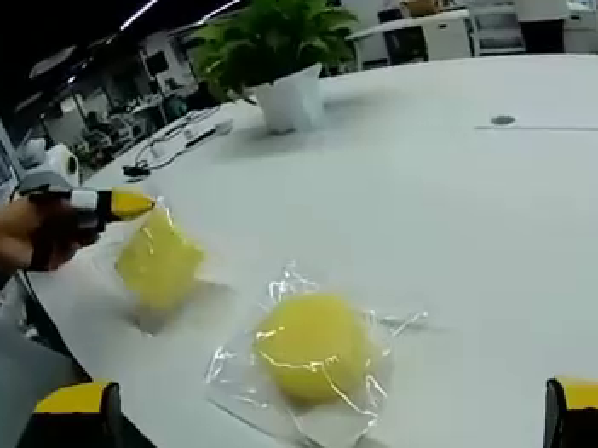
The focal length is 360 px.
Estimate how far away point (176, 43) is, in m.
5.04
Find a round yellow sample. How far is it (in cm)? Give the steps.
Pixel: (314, 344)
Edge pixels: (273, 377), (357, 315)
Size in pixels = √((357 - 273)² + (377 - 315)²) = 104 px
Actual size ≈ 7.1 cm
Distance = focal length × actual size / size in pixels = 360 × 7.1 / 104 = 24.6 cm
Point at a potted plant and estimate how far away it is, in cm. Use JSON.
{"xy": [268, 51], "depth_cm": 66.2}
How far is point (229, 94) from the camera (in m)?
0.77
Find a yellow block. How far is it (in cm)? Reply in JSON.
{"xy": [157, 264], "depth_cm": 35.0}
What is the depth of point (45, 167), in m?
0.32
